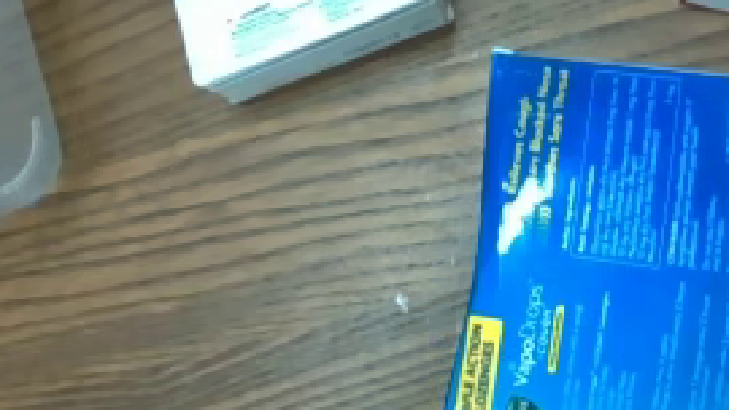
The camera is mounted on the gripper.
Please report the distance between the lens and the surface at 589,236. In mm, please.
Around 243 mm
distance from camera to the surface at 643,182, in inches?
Around 9.5 in
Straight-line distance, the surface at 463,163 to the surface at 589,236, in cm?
Around 5.5 cm
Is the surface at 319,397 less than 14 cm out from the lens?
Nope
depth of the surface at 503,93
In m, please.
Around 0.254 m
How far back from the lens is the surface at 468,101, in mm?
Around 285 mm
